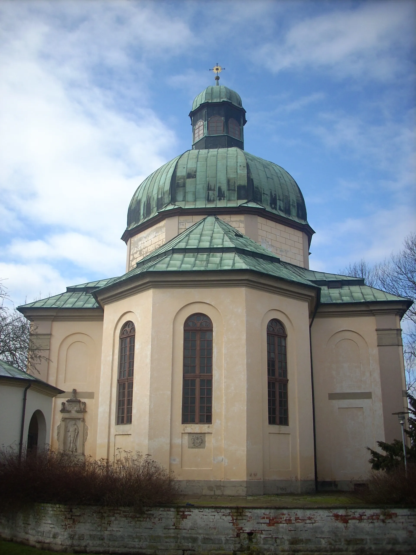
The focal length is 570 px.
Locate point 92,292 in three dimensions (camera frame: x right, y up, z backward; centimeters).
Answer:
(-443, -58, -2166)

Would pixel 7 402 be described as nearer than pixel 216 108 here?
Yes

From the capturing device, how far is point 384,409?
71.4 feet

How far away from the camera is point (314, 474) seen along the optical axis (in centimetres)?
1833

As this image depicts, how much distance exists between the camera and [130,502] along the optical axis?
12.0 m

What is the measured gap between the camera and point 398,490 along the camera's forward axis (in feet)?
40.1

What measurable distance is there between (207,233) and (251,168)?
591 centimetres

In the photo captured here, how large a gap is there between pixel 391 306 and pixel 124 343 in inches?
428

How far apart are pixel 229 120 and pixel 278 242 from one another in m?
9.49

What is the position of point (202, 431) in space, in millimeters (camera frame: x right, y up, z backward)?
(-160, -4659, -17094)

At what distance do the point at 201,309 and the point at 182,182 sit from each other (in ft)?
30.0

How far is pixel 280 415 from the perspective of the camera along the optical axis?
59.9 ft

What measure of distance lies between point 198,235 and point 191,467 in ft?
28.2

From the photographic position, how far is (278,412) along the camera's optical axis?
18141 mm

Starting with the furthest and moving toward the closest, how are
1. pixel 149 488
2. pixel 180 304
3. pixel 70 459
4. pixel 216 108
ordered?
pixel 216 108 → pixel 180 304 → pixel 70 459 → pixel 149 488

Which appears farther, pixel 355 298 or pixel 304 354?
pixel 355 298

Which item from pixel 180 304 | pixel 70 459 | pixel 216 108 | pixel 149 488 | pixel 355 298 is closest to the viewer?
pixel 149 488

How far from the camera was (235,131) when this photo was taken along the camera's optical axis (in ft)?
103

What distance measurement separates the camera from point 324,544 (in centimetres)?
1162

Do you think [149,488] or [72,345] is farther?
[72,345]

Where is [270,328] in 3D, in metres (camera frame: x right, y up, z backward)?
(2.09, -1.72, -18.97)

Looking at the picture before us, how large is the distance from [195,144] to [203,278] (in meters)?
14.5

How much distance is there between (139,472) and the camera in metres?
13.5
